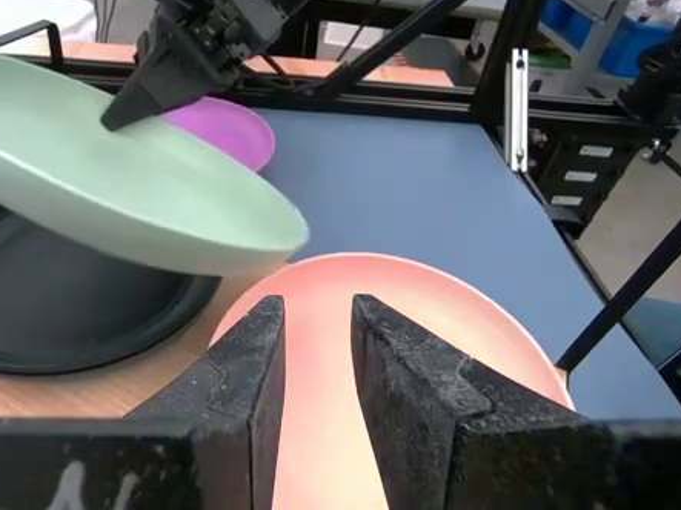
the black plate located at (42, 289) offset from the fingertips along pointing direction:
20 cm
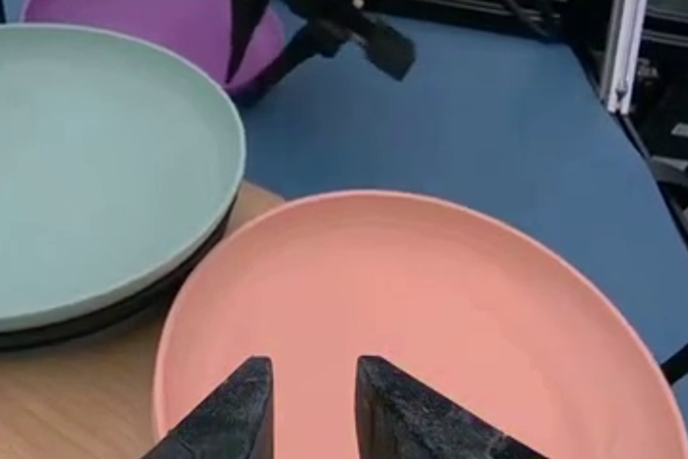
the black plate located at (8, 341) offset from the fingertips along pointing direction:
9 cm
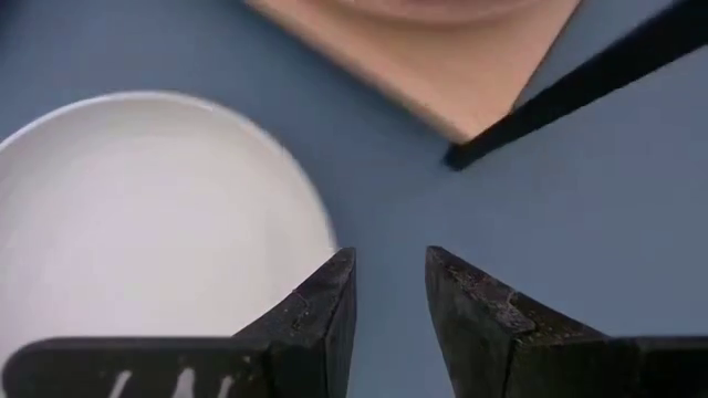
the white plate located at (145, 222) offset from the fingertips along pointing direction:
8 cm
